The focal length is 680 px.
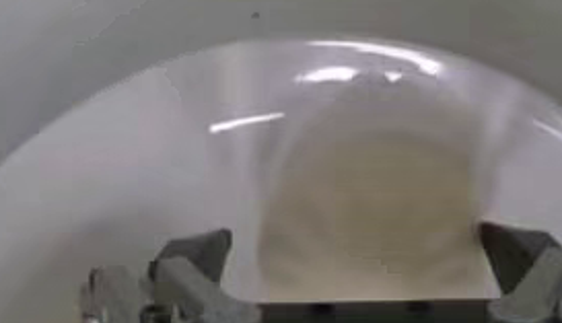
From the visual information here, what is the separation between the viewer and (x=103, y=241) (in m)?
0.253

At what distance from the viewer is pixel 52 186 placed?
0.243 metres

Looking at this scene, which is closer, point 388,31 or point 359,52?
point 359,52

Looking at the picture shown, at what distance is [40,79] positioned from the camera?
10.52 inches

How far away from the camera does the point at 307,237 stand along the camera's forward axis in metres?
0.253

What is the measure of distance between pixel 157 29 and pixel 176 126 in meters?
0.046

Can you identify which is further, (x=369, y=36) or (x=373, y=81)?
(x=369, y=36)

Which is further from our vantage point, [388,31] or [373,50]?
[388,31]

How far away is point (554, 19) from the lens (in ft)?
0.861

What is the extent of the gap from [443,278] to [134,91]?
0.130 meters

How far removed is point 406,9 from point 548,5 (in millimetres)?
59

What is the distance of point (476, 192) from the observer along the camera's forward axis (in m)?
0.248

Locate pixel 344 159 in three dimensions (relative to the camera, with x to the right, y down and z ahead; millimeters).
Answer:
(24, -1, 249)

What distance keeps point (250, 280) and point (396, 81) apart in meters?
0.090

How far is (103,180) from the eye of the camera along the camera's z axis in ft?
0.808

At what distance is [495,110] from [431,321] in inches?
4.14

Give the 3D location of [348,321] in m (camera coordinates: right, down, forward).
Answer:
(0.016, 0.037, 0.161)

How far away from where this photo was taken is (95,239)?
252mm

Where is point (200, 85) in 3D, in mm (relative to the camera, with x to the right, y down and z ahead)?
(-28, -27, 240)

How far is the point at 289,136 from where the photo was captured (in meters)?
0.248

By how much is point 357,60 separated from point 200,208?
78 millimetres
